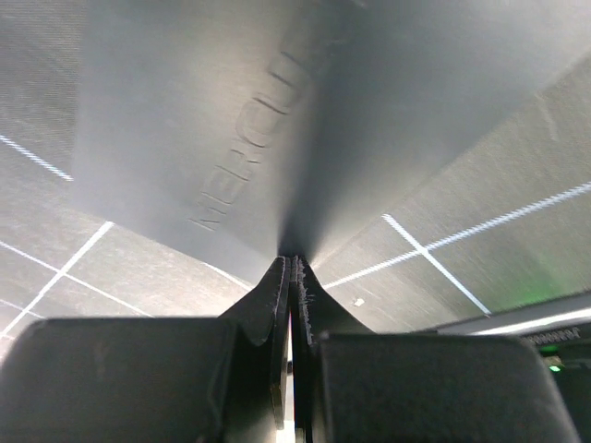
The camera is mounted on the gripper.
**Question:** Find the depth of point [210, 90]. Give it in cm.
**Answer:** 9.6 cm

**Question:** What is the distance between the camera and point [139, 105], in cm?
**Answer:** 10.3 cm

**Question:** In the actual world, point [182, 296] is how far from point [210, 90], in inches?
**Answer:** 7.1 in

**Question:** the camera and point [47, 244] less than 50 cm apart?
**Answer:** yes

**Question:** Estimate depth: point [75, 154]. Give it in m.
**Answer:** 0.121 m

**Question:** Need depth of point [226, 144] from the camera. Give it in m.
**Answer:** 0.108 m

